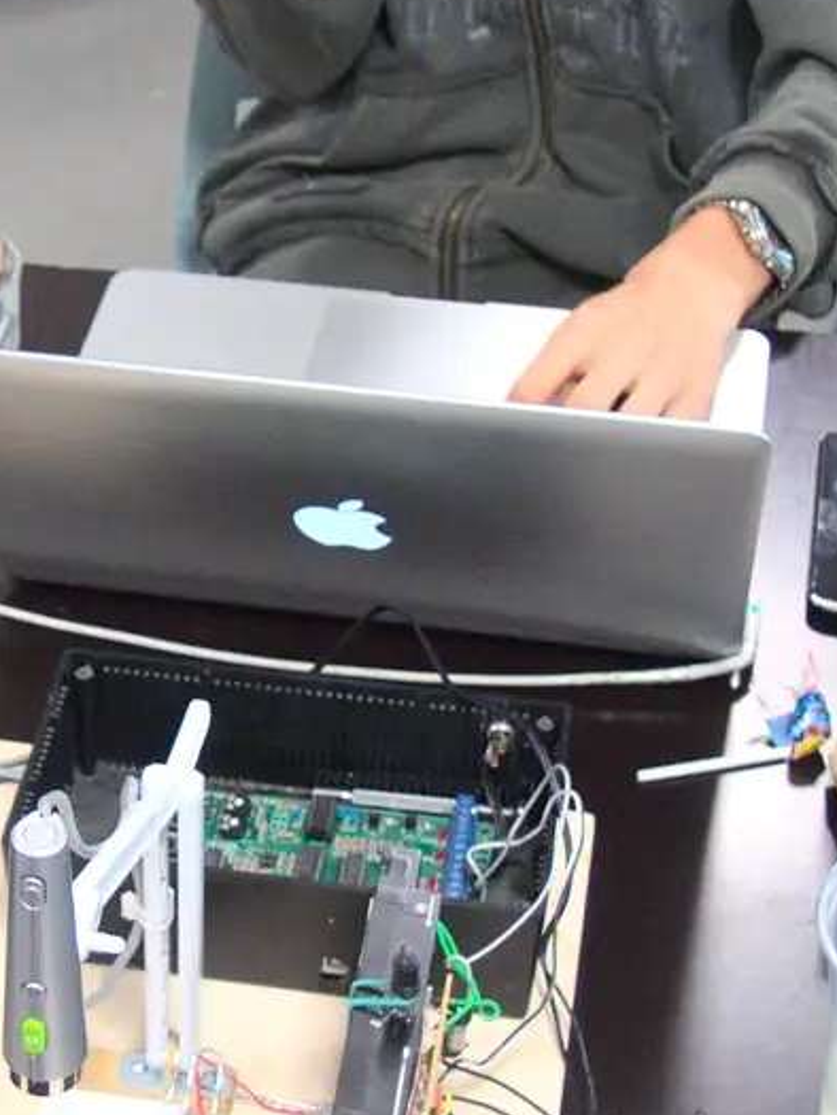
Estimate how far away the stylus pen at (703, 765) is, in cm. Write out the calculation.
Edges: (635, 776), (788, 756)
True size across the view ≈ 6.8 cm
Apparent size = √((788 − 635)² + (776 − 756)²) = 154 px
Focal length ≈ 2520 px
Distance from the camera = focal length × true size ÷ apparent size = 2520 × 6.8 ÷ 154 = 111.3 cm
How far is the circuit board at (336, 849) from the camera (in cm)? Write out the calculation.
Edges: (205, 833), (505, 849)
True size across the view ≈ 12.6 cm
Apparent size = √((505 − 205)² + (849 − 833)²) = 300 px
Distance from the camera = focal length × true size ÷ apparent size = 2520 × 12.6 ÷ 300 = 105.8 cm
